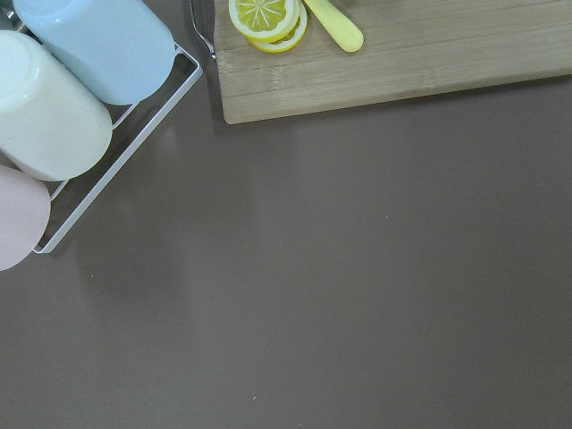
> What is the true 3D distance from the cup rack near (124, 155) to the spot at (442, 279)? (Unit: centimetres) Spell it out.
thirty-two centimetres
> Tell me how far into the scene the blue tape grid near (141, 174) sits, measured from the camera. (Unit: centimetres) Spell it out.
no blue tape grid in view
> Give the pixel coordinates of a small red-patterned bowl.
small red-patterned bowl not visible
